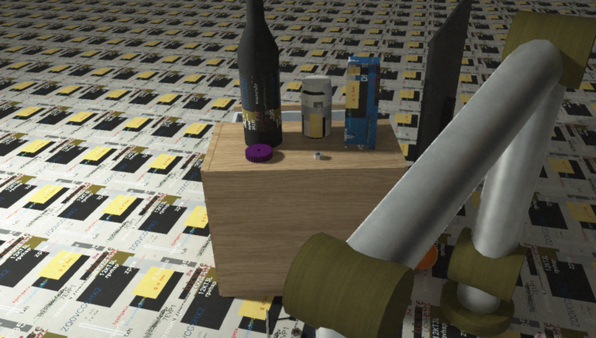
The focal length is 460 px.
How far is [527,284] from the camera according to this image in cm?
100.6

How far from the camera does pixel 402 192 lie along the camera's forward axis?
56.2 cm

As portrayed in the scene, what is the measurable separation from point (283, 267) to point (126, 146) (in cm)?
91.1

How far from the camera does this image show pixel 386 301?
462 millimetres

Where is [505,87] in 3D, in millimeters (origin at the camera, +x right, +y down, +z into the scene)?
(291, -114, 639)

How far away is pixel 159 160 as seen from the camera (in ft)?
4.943

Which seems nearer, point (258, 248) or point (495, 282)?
point (495, 282)

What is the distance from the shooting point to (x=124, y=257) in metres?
1.106

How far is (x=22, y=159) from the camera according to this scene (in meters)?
1.529

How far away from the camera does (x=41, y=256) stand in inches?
43.85

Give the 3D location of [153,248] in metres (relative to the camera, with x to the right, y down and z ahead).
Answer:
(-0.358, 0.198, 1.130)

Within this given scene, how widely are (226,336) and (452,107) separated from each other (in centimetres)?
76.7

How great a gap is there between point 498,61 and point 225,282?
6.311 feet

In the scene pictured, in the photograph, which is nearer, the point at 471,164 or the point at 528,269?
the point at 471,164

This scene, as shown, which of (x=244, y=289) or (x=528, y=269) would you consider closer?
(x=244, y=289)

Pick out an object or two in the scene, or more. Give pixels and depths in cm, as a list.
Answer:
- jar [316,106]: 88.1 cm
- box [362,102]: 83.2 cm
- gear [258,153]: 85.1 cm

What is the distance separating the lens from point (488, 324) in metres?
0.872

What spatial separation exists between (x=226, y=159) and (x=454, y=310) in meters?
0.537
